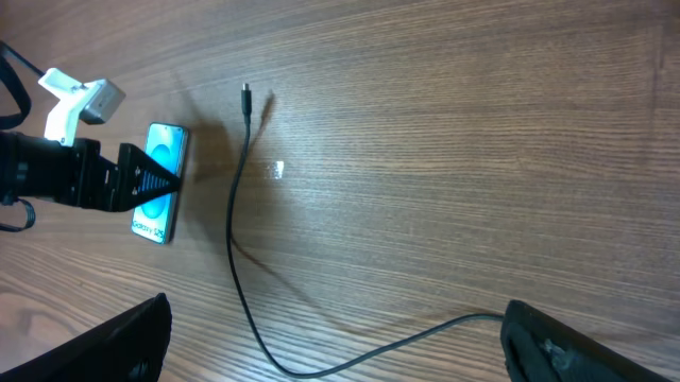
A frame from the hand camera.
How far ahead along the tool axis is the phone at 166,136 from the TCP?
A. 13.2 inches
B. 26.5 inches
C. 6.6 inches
A.

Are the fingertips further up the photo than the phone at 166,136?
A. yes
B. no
B.

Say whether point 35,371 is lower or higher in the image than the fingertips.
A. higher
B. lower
B.

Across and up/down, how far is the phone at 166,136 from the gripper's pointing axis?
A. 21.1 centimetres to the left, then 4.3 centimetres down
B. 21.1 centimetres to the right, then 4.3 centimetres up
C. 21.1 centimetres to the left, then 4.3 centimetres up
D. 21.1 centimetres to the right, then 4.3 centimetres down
A.

